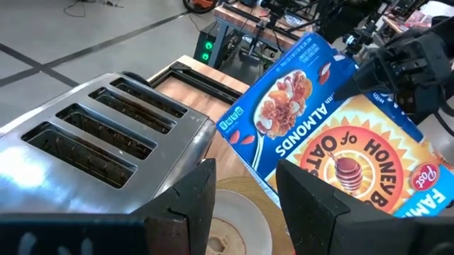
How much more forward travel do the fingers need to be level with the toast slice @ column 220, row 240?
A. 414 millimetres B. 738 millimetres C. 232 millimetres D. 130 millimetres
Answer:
C. 232 millimetres
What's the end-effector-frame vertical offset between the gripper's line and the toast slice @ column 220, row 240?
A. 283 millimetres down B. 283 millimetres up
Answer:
A. 283 millimetres down
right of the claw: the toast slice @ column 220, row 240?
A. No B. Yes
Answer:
A. No
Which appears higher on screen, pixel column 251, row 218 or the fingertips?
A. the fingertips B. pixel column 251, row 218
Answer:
A. the fingertips
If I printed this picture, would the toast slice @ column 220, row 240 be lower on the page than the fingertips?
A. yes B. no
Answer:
A. yes
